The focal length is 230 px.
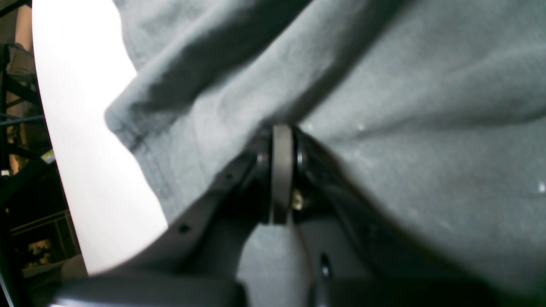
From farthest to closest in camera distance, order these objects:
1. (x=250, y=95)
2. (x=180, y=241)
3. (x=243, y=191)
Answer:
1. (x=250, y=95)
2. (x=243, y=191)
3. (x=180, y=241)

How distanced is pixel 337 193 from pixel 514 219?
65 mm

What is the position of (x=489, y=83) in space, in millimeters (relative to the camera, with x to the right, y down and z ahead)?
(74, -25, 79)

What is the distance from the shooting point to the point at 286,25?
0.384 feet

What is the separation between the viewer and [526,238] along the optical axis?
0.079 m

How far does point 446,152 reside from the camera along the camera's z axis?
89 mm

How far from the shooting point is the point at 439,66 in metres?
0.088

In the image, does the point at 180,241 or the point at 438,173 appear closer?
the point at 180,241

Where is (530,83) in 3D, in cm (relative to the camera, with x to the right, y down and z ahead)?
(8.4, -2.4, 7.5)

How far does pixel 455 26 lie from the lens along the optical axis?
8.5cm

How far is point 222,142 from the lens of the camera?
13.1cm

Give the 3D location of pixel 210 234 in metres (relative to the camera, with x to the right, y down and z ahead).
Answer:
(-0.019, 0.022, 0.064)

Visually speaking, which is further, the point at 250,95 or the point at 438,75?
the point at 250,95

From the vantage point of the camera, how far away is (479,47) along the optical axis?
82 millimetres

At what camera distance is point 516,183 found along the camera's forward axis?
0.080 meters

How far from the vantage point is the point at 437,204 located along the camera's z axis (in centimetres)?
9.1

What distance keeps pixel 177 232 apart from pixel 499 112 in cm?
11.3

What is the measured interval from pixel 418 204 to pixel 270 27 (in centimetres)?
10.8

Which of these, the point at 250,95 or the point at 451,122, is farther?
the point at 250,95

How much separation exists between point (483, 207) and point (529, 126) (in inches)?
1.26

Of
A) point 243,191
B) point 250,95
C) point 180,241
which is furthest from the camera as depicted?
point 250,95

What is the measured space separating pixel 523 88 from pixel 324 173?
0.072 m

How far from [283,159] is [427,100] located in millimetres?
60
